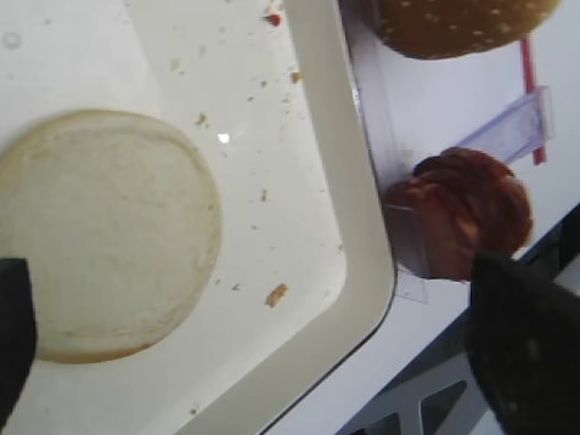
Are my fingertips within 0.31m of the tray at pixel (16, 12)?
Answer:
Yes
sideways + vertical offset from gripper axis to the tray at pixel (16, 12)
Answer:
It's 0.076m left and 0.043m up in the gripper's frame.
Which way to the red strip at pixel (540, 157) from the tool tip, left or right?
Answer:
It's right for the red strip at pixel (540, 157).
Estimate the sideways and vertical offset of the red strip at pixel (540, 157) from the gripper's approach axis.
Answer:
Shift 0.203m right and 0.079m down.
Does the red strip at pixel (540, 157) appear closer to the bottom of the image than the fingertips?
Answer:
No.
